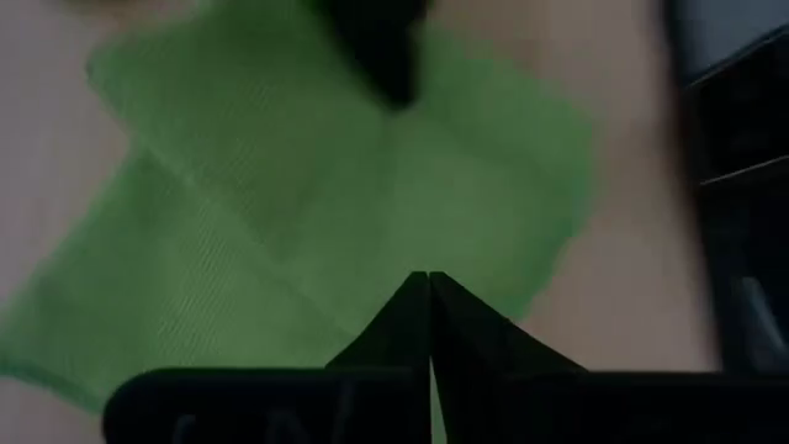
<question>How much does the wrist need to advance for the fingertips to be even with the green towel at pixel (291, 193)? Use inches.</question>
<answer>Around 1.9 in.</answer>
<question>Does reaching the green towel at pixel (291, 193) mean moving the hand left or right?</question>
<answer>Left.</answer>
